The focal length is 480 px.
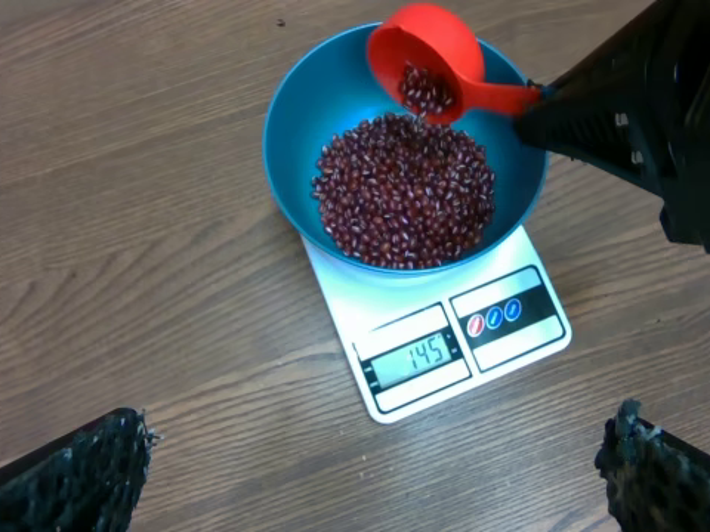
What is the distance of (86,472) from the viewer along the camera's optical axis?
0.080m

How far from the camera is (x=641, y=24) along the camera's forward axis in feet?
0.555

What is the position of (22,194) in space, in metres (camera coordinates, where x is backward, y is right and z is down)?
(-0.400, -0.267, -0.058)

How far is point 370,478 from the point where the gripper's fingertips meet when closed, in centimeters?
25.1

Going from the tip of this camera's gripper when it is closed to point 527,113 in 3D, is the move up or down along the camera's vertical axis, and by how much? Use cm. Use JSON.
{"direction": "up", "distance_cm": 10.4}

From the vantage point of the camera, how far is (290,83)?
296 mm

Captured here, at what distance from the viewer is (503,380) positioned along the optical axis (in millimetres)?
335

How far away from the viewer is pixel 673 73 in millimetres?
146

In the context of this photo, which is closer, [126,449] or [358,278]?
[126,449]

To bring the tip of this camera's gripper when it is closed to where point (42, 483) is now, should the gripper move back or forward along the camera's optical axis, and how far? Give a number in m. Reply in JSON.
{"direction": "back", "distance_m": 0.024}

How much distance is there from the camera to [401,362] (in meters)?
0.325

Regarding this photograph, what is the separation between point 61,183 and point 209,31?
0.184m

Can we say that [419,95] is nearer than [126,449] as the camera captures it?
No

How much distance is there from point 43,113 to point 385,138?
301 mm

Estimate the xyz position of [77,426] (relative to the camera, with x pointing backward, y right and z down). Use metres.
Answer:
(-0.342, -0.192, 0.112)

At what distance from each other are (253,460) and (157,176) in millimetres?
234

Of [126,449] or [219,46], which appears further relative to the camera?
[219,46]

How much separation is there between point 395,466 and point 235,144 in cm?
27.9

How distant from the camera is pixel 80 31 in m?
0.445

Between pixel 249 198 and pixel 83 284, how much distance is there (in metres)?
0.139

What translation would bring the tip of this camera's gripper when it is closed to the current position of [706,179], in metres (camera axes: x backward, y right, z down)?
(-0.047, 0.105, -0.061)

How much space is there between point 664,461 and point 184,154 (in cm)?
39.9

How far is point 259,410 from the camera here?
0.339 meters

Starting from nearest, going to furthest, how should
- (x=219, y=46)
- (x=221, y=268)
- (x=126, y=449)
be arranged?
1. (x=126, y=449)
2. (x=221, y=268)
3. (x=219, y=46)

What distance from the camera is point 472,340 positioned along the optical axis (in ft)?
1.073

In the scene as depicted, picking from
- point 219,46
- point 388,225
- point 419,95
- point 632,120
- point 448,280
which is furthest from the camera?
point 219,46

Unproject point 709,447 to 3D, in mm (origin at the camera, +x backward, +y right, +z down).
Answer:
(-315, 244, 125)
